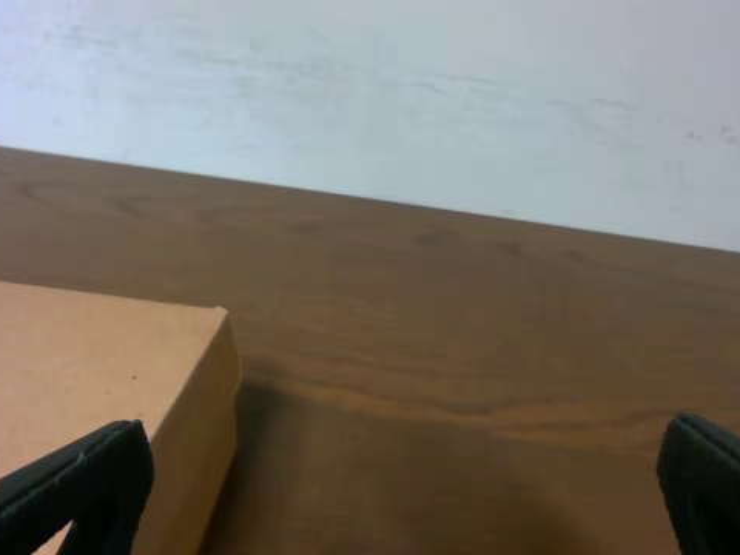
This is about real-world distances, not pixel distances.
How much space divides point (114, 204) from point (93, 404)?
0.41 m

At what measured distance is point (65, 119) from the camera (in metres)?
0.61

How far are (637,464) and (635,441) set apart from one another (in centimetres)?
27.3

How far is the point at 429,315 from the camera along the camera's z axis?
42.0 cm

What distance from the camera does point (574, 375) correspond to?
37.2 centimetres

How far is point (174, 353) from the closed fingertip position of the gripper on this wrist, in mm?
143

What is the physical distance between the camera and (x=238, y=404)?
32.0cm

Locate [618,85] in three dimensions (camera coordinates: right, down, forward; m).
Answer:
(0.267, -0.206, 0.521)

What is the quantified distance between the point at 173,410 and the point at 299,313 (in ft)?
0.72

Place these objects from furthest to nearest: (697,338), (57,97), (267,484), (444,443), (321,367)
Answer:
(57,97)
(697,338)
(321,367)
(444,443)
(267,484)

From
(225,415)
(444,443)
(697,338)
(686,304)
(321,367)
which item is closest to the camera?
(225,415)

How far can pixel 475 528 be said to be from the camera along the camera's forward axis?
0.26 metres

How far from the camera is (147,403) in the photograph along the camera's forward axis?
186mm

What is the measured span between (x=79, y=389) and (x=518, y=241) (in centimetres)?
46.8

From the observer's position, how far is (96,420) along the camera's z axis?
177 mm

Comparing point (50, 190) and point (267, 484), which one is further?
point (50, 190)

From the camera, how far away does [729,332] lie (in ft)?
1.44

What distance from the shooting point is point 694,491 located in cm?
7.5

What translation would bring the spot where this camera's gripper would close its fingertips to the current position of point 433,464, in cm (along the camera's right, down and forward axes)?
(3.4, 7.6, 19.9)

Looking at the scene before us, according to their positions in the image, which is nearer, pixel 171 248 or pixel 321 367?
pixel 321 367

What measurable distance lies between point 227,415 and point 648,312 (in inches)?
15.39

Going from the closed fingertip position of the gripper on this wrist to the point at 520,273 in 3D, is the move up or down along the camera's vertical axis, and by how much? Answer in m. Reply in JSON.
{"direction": "up", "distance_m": 0.038}

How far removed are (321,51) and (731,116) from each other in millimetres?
451

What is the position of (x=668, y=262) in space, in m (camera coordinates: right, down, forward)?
(0.338, -0.017, 0.548)

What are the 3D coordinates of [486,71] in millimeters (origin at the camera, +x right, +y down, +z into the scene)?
(125, -221, 529)

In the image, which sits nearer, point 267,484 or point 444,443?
point 267,484

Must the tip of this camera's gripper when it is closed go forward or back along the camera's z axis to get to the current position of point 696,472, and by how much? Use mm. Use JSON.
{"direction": "back", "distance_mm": 20}
